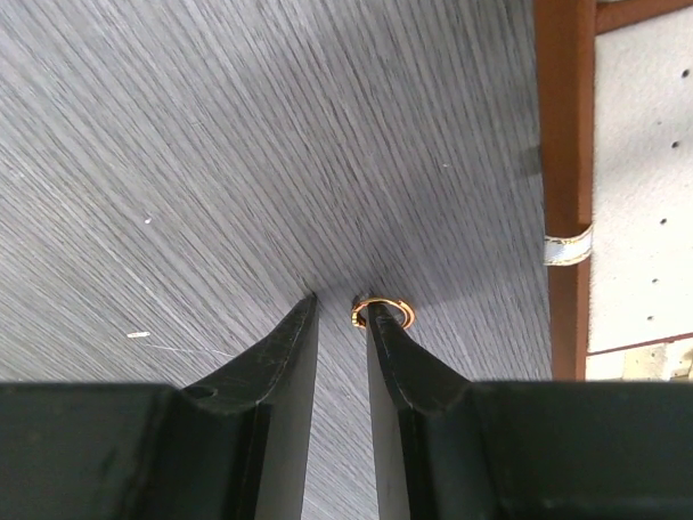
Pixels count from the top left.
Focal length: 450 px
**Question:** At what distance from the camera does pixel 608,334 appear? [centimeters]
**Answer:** 12.0 centimeters.

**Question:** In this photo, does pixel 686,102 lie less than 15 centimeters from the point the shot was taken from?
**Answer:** Yes.

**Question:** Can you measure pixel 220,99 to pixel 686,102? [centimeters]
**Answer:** 9.4 centimeters.

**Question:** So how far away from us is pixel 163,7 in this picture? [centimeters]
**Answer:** 9.1 centimeters.

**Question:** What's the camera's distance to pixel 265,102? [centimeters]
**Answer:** 10.4 centimeters.

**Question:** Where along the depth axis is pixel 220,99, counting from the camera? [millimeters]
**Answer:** 104 millimeters.

